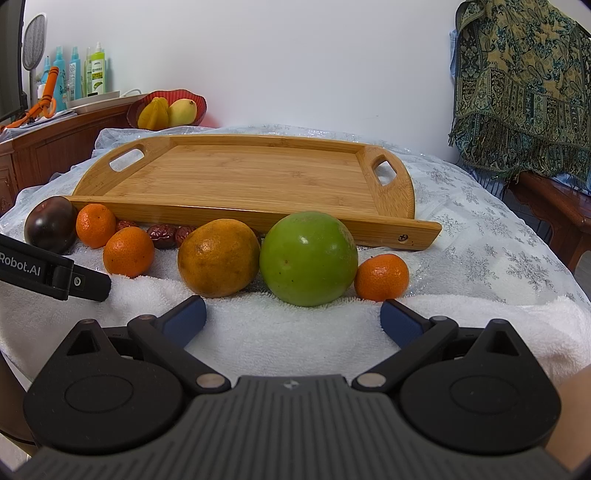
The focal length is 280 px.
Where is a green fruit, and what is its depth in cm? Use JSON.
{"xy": [308, 252], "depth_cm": 13.8}
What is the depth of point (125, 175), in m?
0.30
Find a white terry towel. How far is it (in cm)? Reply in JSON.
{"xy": [253, 334], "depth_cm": 13.0}
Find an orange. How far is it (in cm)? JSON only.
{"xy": [382, 277], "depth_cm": 15.1}
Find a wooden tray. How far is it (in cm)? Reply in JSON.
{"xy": [195, 180], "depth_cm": 28.5}
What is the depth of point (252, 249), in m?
0.16
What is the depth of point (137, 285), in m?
0.15
